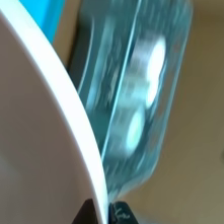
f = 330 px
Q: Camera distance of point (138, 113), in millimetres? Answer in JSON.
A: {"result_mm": 702}
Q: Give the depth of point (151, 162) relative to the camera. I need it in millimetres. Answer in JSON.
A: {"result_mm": 1010}
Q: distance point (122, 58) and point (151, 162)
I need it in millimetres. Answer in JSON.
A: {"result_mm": 530}
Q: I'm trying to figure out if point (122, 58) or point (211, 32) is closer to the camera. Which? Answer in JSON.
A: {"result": "point (122, 58)"}
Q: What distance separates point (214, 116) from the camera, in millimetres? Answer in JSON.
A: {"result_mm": 1145}
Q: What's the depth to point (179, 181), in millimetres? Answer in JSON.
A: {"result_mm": 1225}
